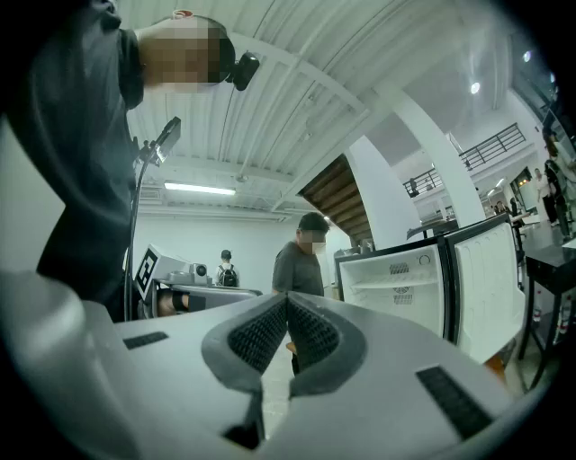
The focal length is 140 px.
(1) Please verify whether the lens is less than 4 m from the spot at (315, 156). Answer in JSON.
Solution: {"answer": true}
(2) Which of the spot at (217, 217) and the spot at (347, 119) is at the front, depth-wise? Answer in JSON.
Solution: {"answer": "spot at (347, 119)"}
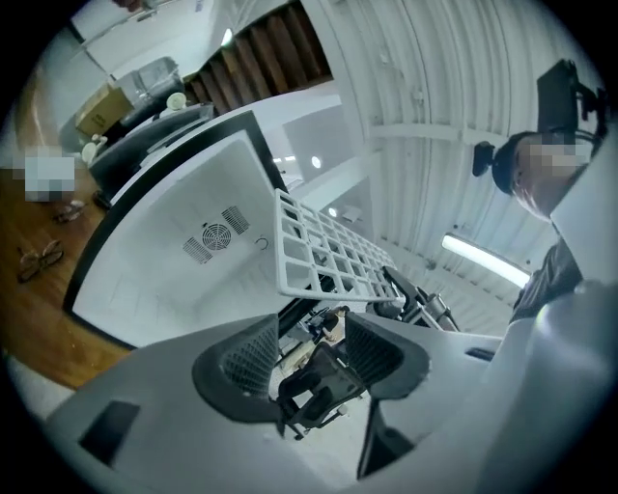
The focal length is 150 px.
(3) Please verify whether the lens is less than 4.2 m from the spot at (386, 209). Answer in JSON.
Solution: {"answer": true}
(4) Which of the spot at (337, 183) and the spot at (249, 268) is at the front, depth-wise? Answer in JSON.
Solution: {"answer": "spot at (249, 268)"}
